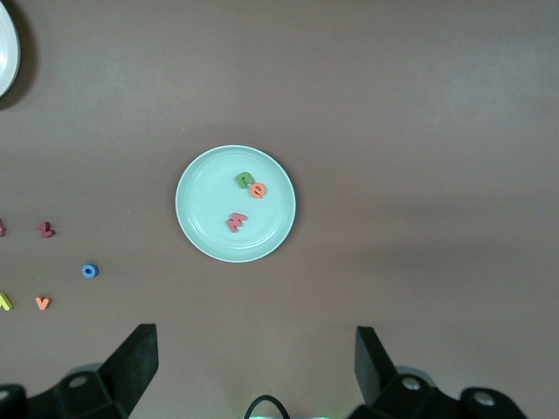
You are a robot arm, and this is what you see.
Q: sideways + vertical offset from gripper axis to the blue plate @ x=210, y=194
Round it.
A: 11cm left, then 4cm up
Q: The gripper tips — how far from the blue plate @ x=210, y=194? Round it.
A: 43cm
